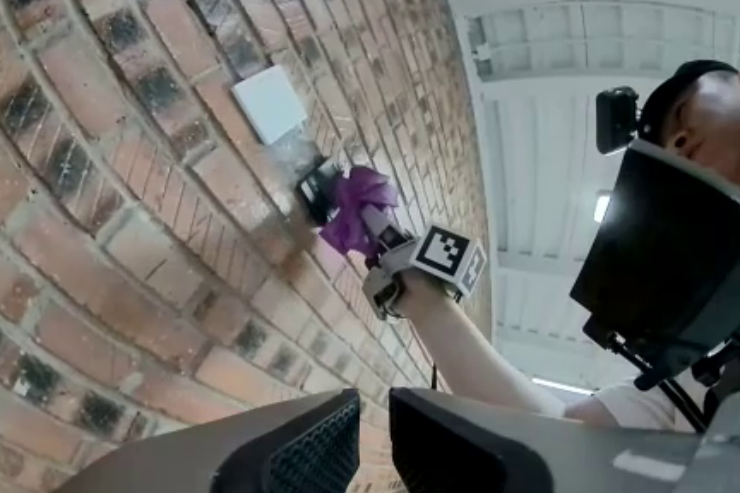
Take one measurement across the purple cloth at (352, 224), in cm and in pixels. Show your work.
Real span ≈ 14.4 cm
Edges: (341, 254), (375, 171)
Apparent span = √((375 − 341)² + (254 − 171)²) = 90 px
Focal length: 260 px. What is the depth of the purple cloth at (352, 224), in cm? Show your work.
Depth = focal length × real span ÷ apparent span = 260 × 14.4 ÷ 90 = 41.6 cm
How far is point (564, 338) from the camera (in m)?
2.41
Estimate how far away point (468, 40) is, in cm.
101.0
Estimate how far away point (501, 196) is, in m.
1.79
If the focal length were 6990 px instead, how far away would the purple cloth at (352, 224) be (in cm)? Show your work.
Depth = focal length × real span ÷ apparent span = 6990 × 14.4 ÷ 90 = 1118.4 cm
